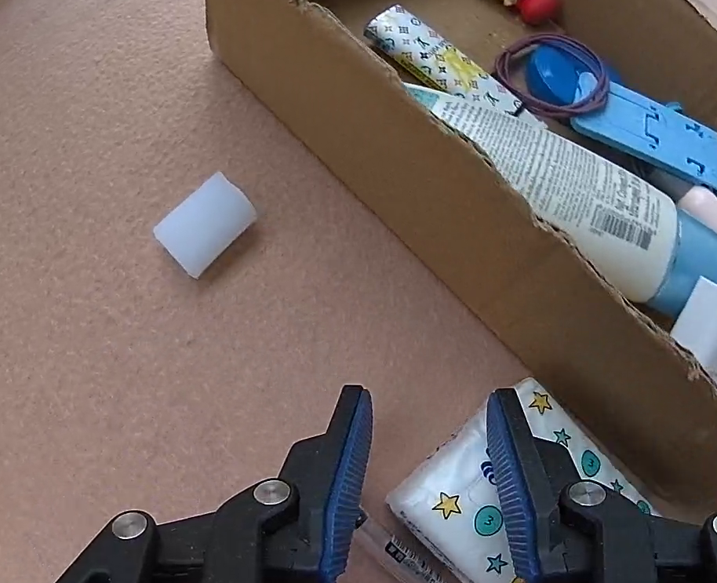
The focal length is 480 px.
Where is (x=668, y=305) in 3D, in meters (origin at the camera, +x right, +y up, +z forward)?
(0.102, -0.006, 0.136)

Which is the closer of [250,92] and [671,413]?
[671,413]

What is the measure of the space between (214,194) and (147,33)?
0.10 meters

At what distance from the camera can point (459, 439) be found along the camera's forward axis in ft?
0.40

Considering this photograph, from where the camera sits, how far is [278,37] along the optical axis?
127 millimetres

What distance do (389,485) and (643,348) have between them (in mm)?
81

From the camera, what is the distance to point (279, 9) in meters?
0.12

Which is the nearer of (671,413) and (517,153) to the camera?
(671,413)

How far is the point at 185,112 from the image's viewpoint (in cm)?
16.7

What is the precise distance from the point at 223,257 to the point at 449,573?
121mm

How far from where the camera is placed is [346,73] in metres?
0.11

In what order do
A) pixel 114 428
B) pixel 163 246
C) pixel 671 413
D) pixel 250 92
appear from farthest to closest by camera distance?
1. pixel 250 92
2. pixel 163 246
3. pixel 114 428
4. pixel 671 413

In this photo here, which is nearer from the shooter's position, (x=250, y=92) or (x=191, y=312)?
(x=191, y=312)

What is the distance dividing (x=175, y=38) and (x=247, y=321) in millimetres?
130

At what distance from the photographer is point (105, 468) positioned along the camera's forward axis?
4.86 inches

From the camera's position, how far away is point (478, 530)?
0.11m

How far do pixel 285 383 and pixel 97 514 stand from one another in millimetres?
74

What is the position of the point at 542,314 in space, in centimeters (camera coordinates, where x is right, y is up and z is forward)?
(4.9, -0.6, 12.2)

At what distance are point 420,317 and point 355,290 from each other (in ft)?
0.07

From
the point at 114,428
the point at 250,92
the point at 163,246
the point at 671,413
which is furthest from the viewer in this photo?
the point at 250,92

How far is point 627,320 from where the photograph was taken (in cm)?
9.6

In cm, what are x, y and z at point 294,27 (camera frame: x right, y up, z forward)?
(-1.9, 7.1, 11.6)

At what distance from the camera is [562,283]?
106 millimetres
